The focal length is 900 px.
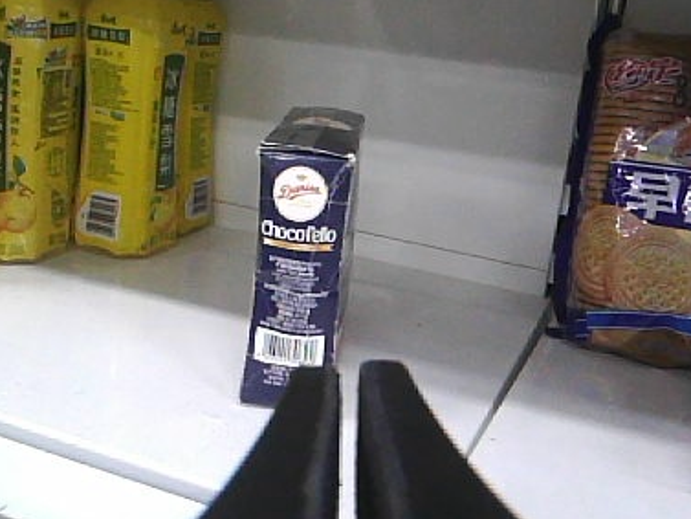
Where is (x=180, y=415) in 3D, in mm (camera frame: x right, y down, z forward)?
(-72, 68, 399)

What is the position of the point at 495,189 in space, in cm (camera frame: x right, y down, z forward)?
(10.5, -4.9, 63.0)

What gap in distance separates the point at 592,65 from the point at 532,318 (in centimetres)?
16.4

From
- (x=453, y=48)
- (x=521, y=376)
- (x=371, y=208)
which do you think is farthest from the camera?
(x=371, y=208)

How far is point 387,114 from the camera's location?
64.6cm

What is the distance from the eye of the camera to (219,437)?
0.39 meters

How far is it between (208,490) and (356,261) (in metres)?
0.33

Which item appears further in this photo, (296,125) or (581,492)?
(296,125)

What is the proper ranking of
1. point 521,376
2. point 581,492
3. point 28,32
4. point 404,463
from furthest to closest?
1. point 28,32
2. point 521,376
3. point 581,492
4. point 404,463

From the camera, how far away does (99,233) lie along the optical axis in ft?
1.97

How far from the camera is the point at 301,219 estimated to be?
38.2cm

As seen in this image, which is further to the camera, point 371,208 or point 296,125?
point 371,208

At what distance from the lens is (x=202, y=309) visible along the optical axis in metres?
0.53

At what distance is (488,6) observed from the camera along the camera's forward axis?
1.975 feet

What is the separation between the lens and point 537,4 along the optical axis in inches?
23.22

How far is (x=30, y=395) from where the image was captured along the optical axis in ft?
1.32

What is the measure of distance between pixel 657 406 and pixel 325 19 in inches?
13.91

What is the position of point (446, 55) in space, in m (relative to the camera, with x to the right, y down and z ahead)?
(0.070, -0.141, 0.621)

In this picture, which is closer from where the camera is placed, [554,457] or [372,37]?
[554,457]

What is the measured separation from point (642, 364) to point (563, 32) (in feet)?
0.72

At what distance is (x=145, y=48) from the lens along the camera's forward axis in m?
0.56

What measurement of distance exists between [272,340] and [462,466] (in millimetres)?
314

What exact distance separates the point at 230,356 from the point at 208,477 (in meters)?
0.12
